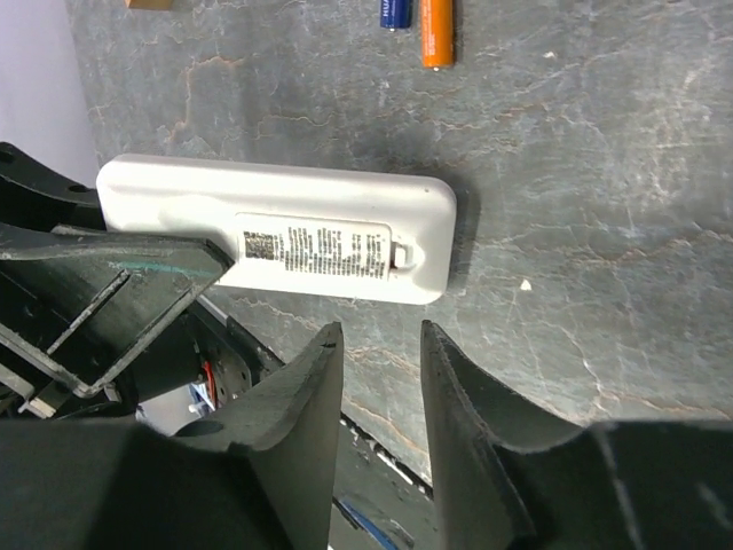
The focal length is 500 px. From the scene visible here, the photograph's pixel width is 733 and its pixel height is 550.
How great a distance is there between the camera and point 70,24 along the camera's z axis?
0.501 m

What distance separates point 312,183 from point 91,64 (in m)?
0.431

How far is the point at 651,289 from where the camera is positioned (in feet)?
0.453

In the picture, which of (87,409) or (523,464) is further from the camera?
(87,409)

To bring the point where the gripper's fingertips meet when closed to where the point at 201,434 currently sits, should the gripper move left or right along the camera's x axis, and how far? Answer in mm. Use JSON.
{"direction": "left", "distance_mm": 26}

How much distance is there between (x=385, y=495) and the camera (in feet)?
0.909

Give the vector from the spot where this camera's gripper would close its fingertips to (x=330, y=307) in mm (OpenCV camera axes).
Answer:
(-24, 0, 121)

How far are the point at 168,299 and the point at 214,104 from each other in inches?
6.64

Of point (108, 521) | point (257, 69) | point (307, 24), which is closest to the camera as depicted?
point (108, 521)

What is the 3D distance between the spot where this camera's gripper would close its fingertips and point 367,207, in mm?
47

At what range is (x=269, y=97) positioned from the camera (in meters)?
0.262

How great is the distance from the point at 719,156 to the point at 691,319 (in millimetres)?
44

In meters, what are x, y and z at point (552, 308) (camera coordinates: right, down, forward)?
(0.063, 0.011, 0.165)

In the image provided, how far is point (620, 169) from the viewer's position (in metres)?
0.136

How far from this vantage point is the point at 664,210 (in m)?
0.130

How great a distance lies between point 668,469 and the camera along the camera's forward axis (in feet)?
0.103

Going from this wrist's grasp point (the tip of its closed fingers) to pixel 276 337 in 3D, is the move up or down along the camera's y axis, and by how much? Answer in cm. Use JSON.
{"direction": "down", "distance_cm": 2.4}

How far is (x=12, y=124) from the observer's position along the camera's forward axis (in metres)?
0.543

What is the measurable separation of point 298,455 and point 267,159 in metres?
0.233

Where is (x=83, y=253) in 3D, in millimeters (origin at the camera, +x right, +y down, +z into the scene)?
(-100, -8, 179)

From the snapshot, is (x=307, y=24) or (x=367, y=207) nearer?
(x=367, y=207)

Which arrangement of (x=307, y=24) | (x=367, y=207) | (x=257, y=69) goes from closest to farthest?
(x=367, y=207), (x=307, y=24), (x=257, y=69)

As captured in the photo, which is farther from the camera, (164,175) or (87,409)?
(87,409)

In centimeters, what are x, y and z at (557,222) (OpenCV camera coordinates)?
(6.1, -1.7, 15.5)

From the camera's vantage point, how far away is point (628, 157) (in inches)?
5.27

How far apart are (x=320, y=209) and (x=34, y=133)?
54.0 cm

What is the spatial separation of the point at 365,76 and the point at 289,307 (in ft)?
0.498
